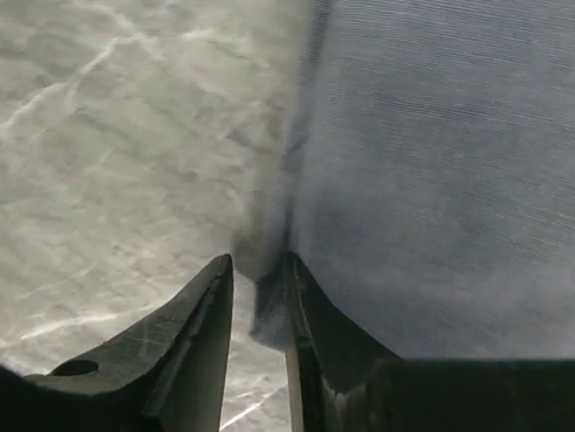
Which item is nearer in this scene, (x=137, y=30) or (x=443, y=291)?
(x=137, y=30)

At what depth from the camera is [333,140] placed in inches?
5.14

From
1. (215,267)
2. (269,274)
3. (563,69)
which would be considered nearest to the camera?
(563,69)

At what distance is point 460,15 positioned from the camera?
111 mm

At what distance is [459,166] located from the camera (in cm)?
13.1

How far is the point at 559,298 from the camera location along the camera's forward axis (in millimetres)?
153

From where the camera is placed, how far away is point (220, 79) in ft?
0.407

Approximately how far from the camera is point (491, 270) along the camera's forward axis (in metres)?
0.149

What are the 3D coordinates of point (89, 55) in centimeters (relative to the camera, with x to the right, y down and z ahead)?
(-4.6, -3.8, 12.3)

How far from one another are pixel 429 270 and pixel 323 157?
46 millimetres

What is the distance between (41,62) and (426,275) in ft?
0.376

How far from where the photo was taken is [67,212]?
0.497 feet

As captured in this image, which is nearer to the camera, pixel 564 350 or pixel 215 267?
pixel 215 267

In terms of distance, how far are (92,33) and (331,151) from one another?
6.2 centimetres

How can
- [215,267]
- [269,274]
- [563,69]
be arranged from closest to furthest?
[563,69], [215,267], [269,274]

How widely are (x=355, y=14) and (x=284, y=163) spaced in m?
0.040

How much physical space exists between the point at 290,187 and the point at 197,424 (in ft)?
0.201

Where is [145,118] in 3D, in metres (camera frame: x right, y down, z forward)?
(-0.035, -0.024, 0.132)

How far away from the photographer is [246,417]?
0.664 feet

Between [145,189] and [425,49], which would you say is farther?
[145,189]

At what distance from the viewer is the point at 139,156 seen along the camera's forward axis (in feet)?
0.454

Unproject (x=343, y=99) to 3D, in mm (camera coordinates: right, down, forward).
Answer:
(13, -27, 124)
